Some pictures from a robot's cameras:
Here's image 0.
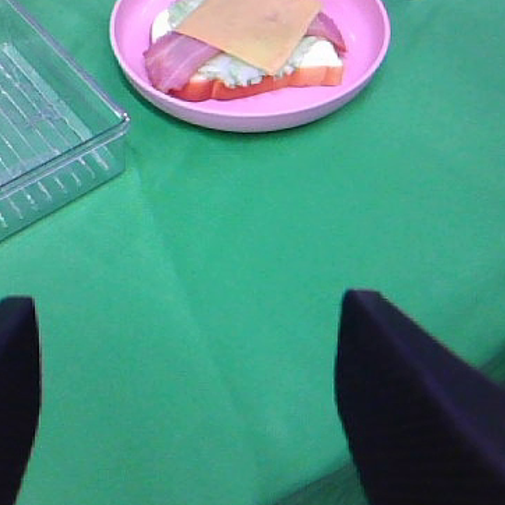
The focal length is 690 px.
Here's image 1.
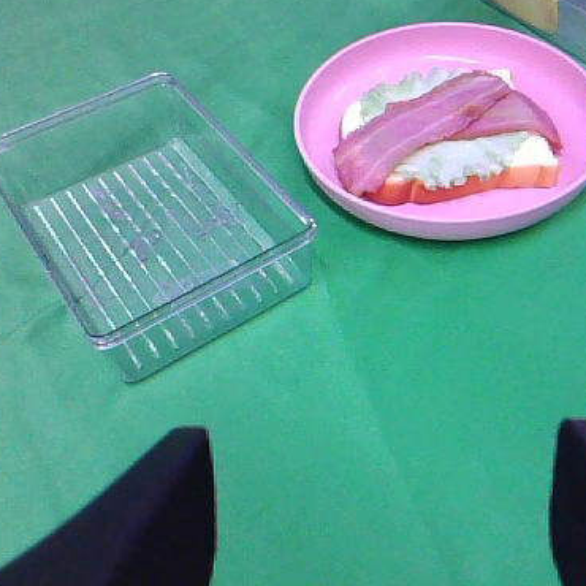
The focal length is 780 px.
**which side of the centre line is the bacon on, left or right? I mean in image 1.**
Right

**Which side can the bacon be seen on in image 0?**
Left

